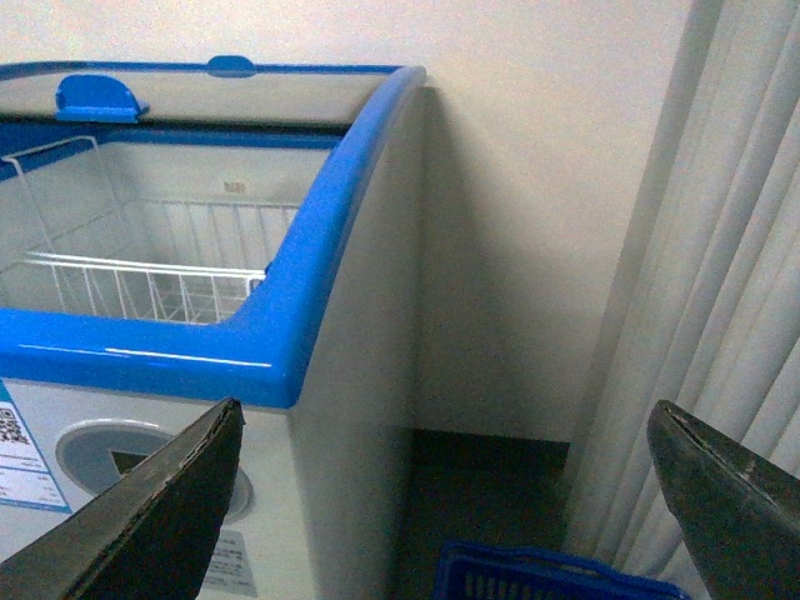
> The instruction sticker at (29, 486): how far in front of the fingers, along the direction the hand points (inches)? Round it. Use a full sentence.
The forward distance from the fingertips along the gripper's axis to the instruction sticker at (29, 486) is 5 inches.
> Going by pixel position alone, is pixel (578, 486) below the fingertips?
Yes.
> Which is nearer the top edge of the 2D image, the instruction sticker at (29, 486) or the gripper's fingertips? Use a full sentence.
The gripper's fingertips are closer to the top edge than the instruction sticker at (29, 486).
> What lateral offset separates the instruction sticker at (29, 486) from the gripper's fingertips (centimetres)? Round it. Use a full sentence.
The lateral move that lines the hand up with the instruction sticker at (29, 486) is 23 centimetres to the left.
